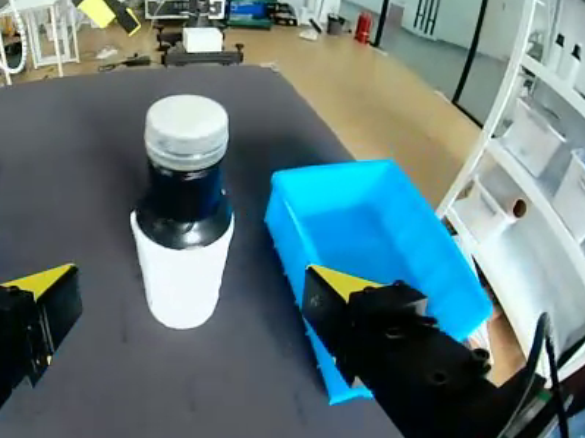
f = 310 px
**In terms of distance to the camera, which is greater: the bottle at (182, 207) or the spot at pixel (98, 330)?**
Probably the spot at pixel (98, 330).

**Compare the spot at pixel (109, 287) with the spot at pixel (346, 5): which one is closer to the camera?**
The spot at pixel (109, 287) is closer.

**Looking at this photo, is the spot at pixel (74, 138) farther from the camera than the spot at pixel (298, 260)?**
Yes

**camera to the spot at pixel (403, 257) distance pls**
About 366 mm from the camera.

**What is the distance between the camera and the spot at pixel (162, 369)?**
Maybe 225 mm.

